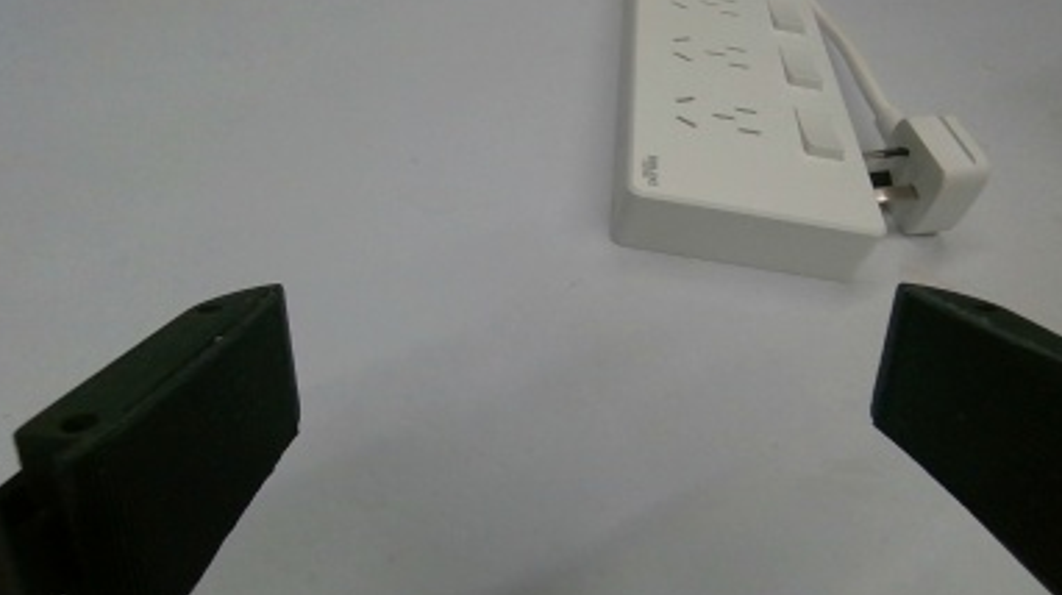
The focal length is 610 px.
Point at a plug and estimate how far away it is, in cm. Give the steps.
Location: (943, 168)
Endpoints: (938, 118), (938, 232)
Size in the image = 232 - 118 = 114 px
True size ≈ 4.1 cm
Depth = focal length * true size / size in the image = 610 * 4.1 / 114 = 21.9 cm
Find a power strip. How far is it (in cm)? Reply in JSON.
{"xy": [743, 187], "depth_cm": 20.0}
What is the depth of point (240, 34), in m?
0.263
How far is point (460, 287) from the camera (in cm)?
19.3
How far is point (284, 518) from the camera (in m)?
0.146
